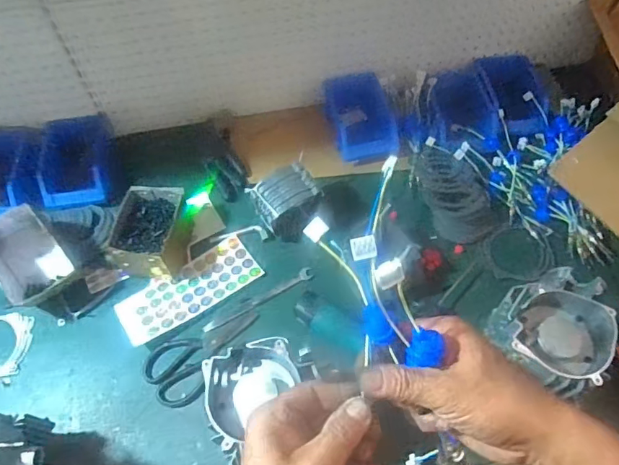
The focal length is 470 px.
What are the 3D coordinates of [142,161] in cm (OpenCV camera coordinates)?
(-32.9, -14.0, 93.5)

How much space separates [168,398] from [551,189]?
30.22 inches

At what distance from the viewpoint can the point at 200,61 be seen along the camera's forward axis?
35.80 inches

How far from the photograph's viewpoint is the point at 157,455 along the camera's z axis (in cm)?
71.5

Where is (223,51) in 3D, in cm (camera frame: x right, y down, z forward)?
(-16.4, -34.3, 90.2)

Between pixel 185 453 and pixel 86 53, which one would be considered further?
pixel 86 53

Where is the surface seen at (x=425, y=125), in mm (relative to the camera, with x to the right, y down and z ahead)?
(232, -215, 953)

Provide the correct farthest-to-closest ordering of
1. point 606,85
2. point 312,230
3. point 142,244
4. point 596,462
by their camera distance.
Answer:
point 606,85 → point 142,244 → point 312,230 → point 596,462

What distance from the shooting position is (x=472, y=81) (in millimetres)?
967

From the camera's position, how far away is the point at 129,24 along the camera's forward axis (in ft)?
2.73

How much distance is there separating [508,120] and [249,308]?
2.170ft

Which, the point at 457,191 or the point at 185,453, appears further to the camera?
the point at 457,191

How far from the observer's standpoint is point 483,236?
87.5 cm

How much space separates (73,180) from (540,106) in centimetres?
94.3

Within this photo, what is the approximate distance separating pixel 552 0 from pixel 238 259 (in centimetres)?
79.7

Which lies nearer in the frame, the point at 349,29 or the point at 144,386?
the point at 144,386

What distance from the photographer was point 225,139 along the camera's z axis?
38.81 inches

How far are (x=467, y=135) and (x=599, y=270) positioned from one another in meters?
0.34

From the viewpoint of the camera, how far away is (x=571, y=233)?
856 millimetres

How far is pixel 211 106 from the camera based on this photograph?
1.00 metres

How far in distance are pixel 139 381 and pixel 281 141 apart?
531 millimetres

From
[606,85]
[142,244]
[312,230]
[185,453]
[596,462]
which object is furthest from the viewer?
[606,85]

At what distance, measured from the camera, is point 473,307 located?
0.80m
